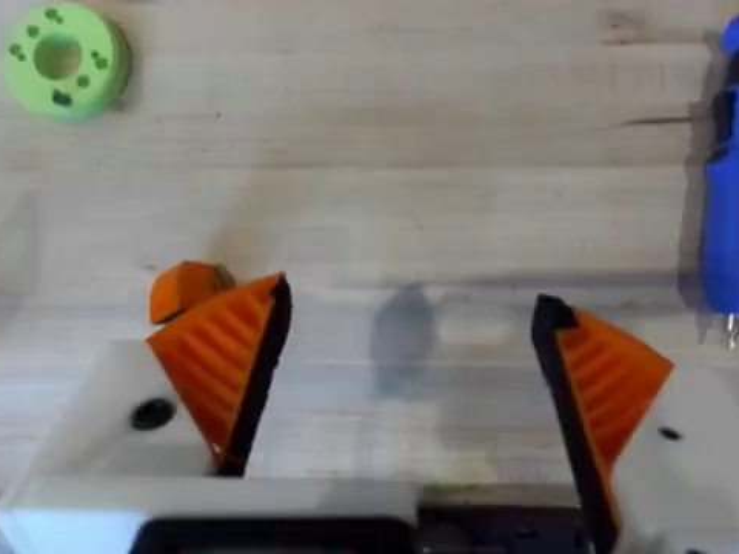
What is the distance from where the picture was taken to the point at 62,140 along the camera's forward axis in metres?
0.445

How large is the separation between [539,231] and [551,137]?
0.225 ft

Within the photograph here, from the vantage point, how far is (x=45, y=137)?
1.467 ft

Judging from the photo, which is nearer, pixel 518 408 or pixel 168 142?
pixel 518 408

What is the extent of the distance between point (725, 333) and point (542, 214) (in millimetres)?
149

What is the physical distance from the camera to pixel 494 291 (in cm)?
39.6

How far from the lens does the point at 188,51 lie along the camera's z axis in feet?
1.432

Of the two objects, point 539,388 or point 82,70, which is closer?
point 539,388

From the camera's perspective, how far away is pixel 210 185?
0.427 metres

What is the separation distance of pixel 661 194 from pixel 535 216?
0.293ft

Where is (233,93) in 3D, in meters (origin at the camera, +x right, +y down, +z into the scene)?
(-0.102, -0.139, 0.429)

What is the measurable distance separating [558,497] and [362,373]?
0.527 ft

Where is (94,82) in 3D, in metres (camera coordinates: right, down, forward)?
(-0.200, -0.143, 0.423)

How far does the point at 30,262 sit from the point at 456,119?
338 millimetres

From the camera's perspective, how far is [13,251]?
0.445m

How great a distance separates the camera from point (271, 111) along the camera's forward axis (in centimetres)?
42.5

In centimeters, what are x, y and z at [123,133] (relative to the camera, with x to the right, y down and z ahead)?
(-18.6, -11.0, 43.9)

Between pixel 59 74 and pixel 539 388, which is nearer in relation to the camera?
pixel 539 388

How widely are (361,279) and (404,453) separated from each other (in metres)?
0.127

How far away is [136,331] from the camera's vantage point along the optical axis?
0.430 meters

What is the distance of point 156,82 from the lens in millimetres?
438
